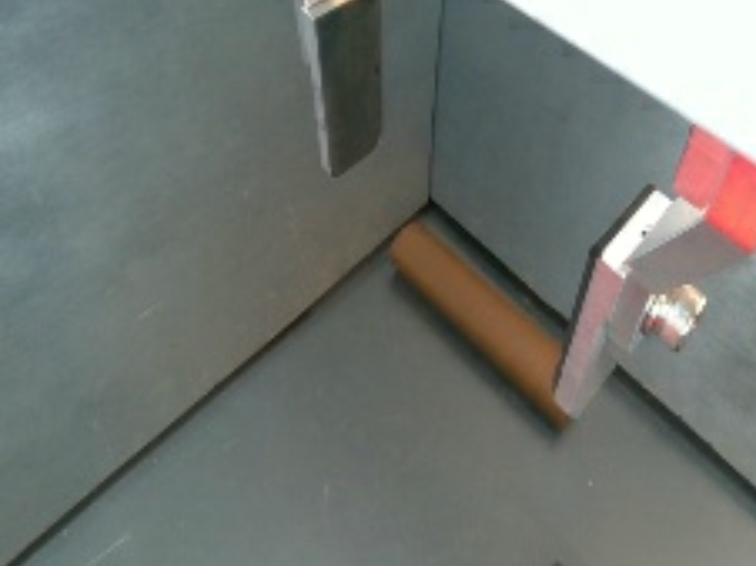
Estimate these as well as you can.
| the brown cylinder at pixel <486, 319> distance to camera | 337 mm |
